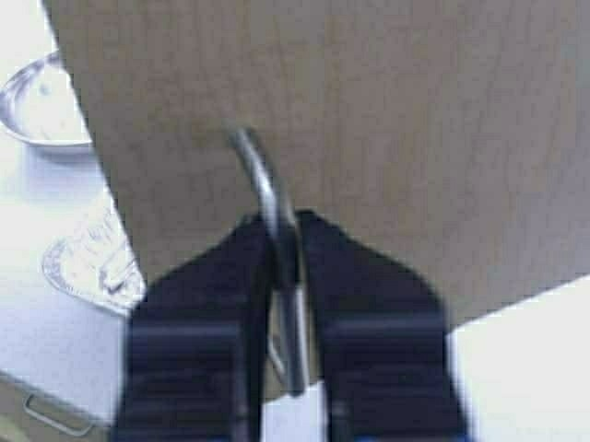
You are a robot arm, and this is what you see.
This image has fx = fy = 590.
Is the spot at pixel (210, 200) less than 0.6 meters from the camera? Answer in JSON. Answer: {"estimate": true}
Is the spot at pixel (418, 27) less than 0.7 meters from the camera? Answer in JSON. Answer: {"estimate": true}
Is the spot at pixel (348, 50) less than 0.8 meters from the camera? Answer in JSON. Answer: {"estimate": true}
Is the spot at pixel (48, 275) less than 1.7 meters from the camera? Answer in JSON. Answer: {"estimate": true}
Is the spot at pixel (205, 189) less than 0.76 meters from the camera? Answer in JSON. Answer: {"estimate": true}
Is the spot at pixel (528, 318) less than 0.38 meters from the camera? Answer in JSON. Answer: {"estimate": false}
